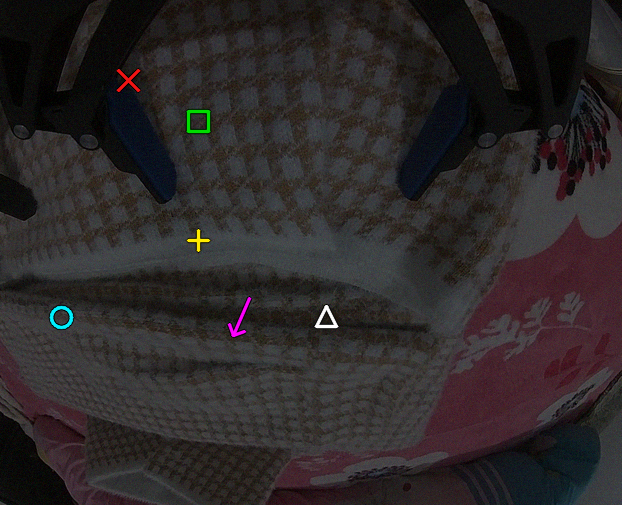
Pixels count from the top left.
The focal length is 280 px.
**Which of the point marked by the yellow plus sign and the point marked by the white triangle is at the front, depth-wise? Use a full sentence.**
Of the point marked by the yellow plus sign and the point marked by the white triangle, the one in front from the camera's view is the point marked by the yellow plus sign.

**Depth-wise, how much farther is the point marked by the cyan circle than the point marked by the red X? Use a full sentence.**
The point marked by the cyan circle sits deeper in the scene than the point marked by the red X, by 3.6cm.

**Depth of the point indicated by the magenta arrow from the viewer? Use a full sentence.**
The distance between the camera and the point indicated by the magenta arrow comes out to 11.6cm.

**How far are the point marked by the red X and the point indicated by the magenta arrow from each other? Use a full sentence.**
From the point marked by the red X to the point indicated by the magenta arrow it is 11.8cm.

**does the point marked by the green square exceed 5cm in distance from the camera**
Yes.

